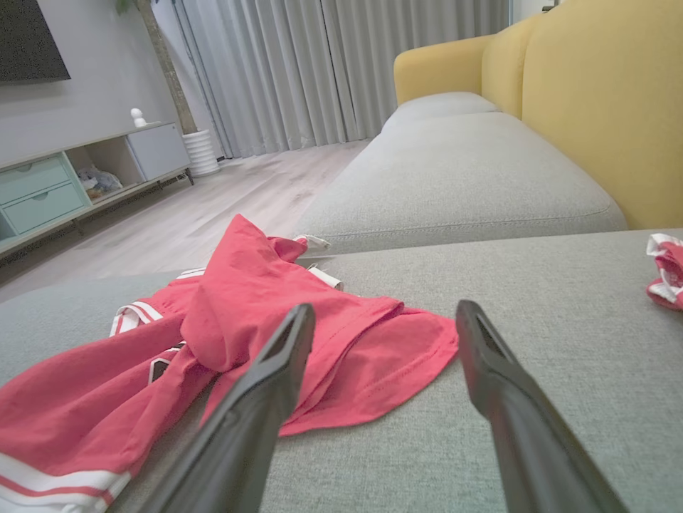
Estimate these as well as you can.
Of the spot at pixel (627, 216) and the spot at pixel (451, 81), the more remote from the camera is the spot at pixel (451, 81).
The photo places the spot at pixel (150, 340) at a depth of 0.26 m.
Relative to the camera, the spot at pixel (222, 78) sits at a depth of 3.71 m.
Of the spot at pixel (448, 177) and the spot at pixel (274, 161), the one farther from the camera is the spot at pixel (274, 161).
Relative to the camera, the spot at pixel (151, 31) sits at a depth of 2.99 m.
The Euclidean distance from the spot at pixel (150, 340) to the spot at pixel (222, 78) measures 4.02 m.
